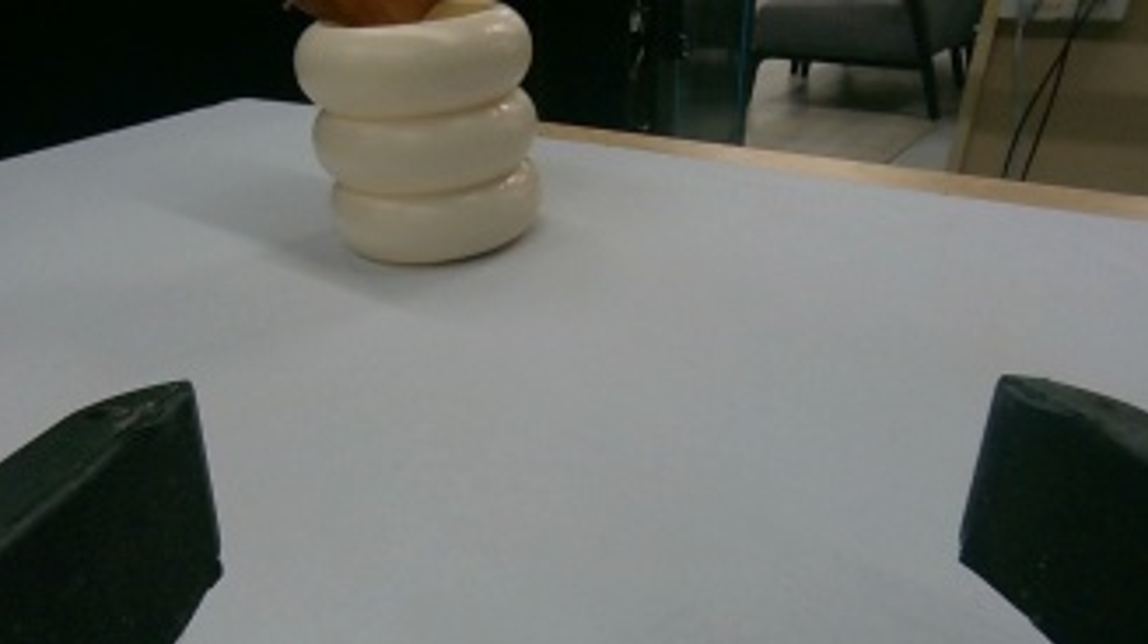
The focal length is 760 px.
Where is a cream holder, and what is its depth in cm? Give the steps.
Pixel: (425, 127)
Edges: (317, 152), (535, 116)
Size in the image = √((535 − 317)² + (152 − 116)²) = 221 px
True size ≈ 9.8 cm
Depth = focal length × true size / size in the image = 760 × 9.8 / 221 = 33.7 cm
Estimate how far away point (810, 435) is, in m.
0.225
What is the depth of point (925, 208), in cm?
36.7
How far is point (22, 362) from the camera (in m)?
0.302
